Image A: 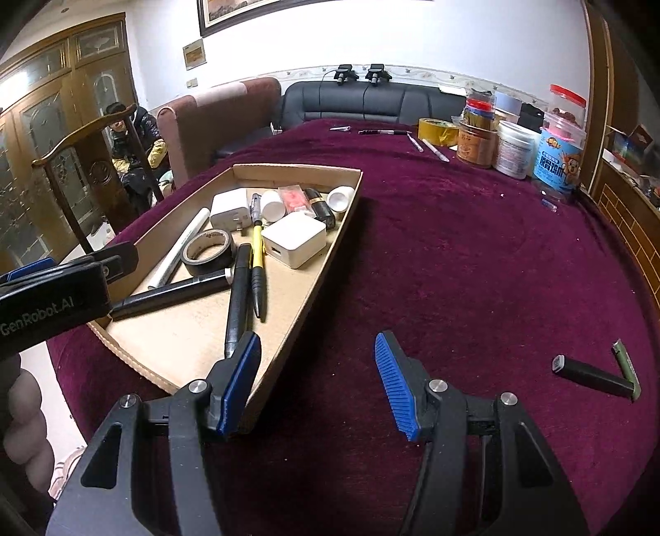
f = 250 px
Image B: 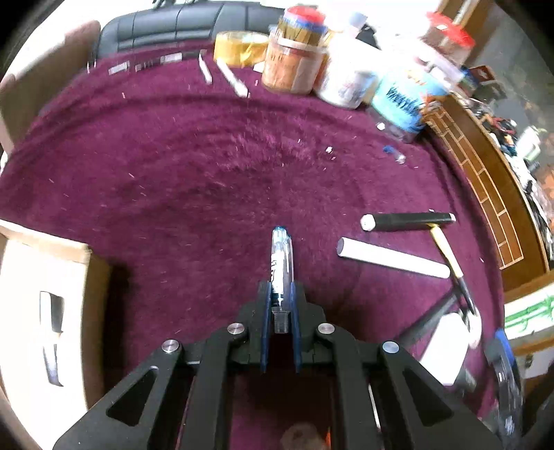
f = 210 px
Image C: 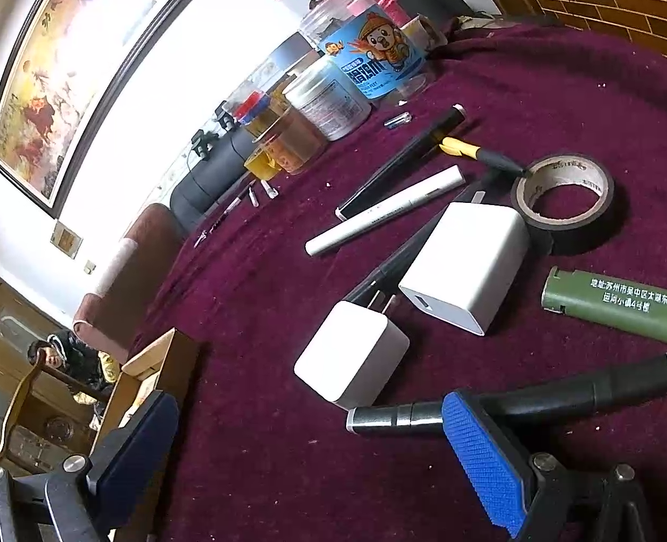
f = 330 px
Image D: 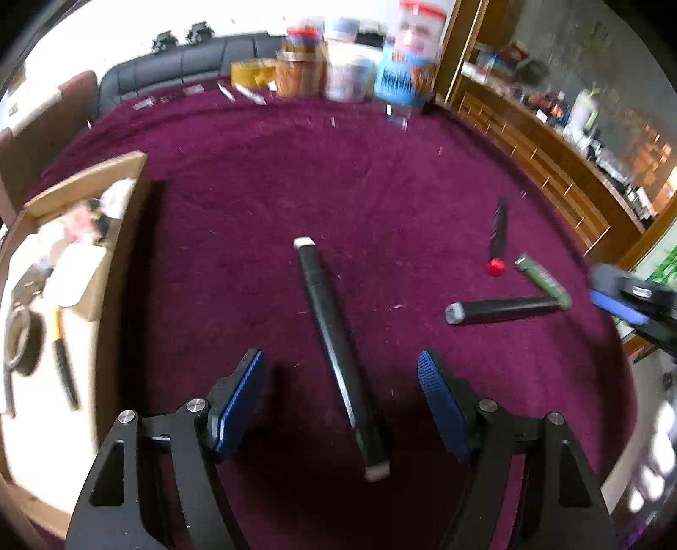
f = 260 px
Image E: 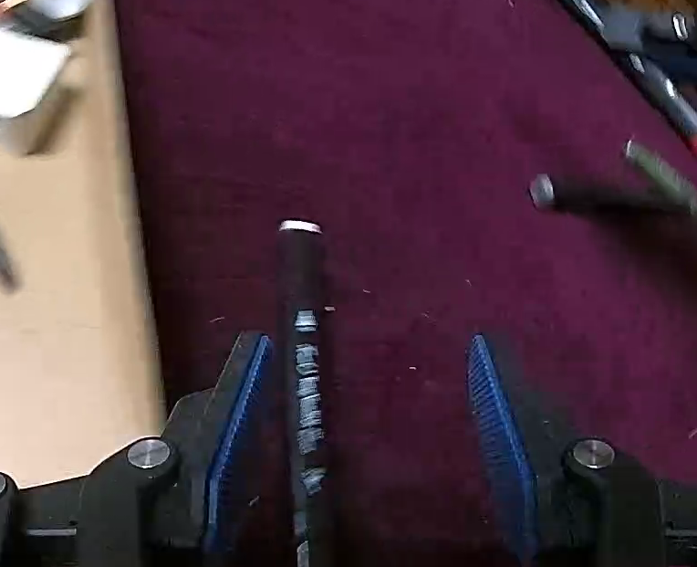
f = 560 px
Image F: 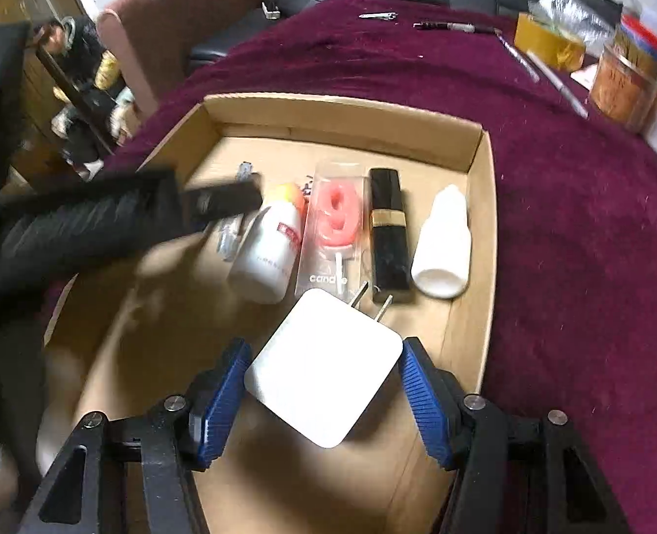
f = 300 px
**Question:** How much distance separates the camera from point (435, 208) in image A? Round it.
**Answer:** 11 in.

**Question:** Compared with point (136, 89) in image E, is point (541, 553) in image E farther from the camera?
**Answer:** Nope.

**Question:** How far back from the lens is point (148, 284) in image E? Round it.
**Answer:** 7 in.

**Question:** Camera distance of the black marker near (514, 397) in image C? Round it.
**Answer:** 4 in.

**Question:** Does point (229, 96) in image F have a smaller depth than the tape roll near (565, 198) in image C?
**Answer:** Nope.

